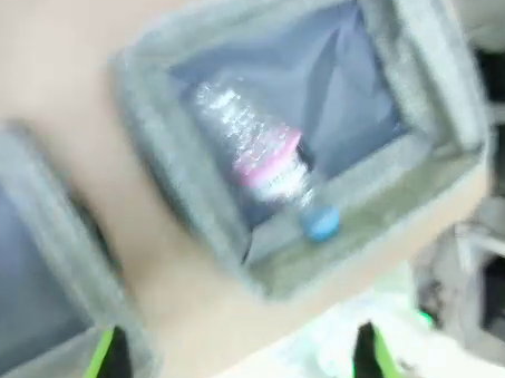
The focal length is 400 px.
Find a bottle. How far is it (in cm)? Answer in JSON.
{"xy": [260, 145], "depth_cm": 29.4}
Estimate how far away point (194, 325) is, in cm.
37.6
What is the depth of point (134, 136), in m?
0.31
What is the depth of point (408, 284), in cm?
63.7
